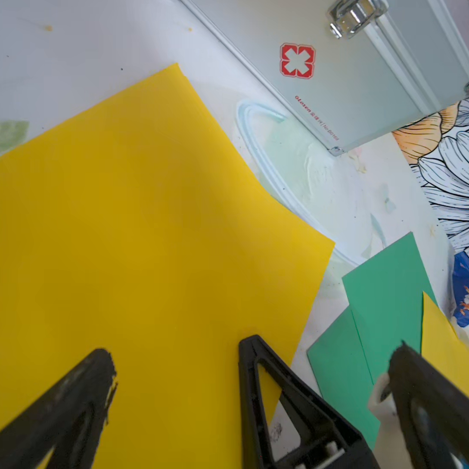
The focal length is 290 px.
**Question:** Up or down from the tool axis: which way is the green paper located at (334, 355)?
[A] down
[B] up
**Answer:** [A]

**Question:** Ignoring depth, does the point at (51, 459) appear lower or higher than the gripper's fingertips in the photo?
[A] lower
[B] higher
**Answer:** [A]

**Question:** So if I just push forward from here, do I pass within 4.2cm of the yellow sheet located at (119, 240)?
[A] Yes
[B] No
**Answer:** [B]

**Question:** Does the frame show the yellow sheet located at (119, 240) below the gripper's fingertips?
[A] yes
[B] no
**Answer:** [B]

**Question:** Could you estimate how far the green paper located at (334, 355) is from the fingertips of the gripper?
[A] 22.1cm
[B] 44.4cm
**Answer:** [A]

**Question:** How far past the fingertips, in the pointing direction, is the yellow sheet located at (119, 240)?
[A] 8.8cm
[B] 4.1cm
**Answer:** [A]

